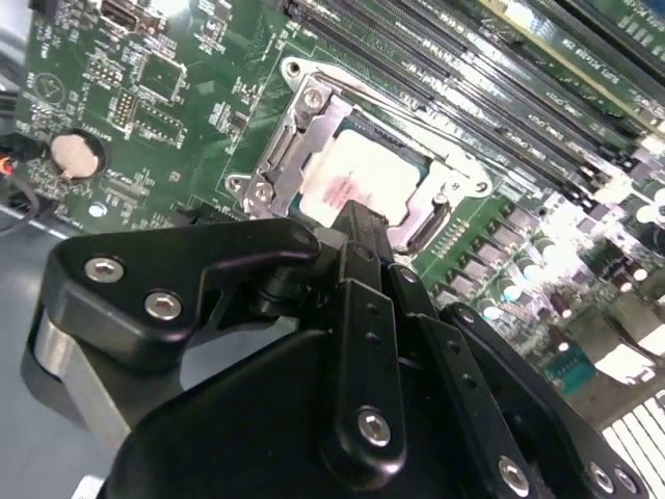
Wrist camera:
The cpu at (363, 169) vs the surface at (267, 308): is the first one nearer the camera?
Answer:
No
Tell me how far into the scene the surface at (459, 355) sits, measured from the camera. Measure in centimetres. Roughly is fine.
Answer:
The estimated depth of the surface at (459, 355) from the camera is 9 cm.
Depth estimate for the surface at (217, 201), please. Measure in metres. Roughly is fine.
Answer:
The z-distance from the camera to the surface at (217, 201) is 0.19 m.
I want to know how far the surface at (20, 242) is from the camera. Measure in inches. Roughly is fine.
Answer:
The camera sees the surface at (20, 242) at a depth of 7 in.
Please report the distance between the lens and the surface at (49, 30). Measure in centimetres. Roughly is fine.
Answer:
The range from the camera to the surface at (49, 30) is 16 cm.
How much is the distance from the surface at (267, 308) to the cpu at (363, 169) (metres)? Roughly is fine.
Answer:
The vector from the surface at (267, 308) to the cpu at (363, 169) has a length of 0.09 m.
